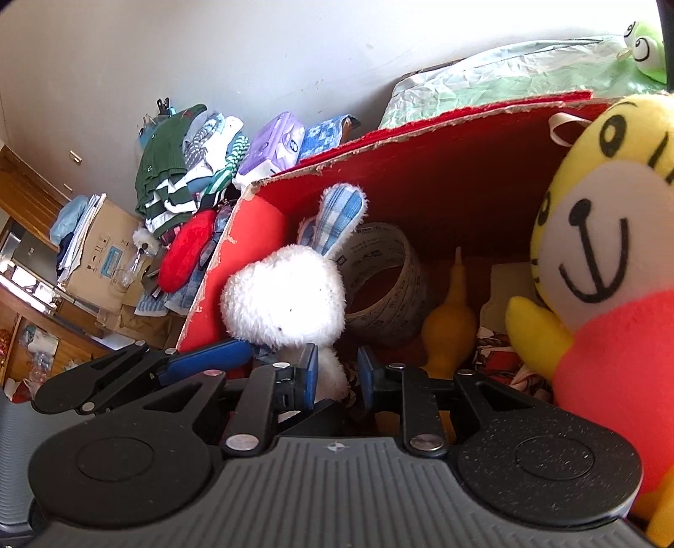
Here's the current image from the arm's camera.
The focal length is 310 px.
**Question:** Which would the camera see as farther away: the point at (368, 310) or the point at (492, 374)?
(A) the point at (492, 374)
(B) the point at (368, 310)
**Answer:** B

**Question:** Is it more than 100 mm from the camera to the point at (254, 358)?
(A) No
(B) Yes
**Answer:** B

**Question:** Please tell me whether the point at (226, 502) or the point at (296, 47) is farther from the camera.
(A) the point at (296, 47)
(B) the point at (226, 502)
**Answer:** A

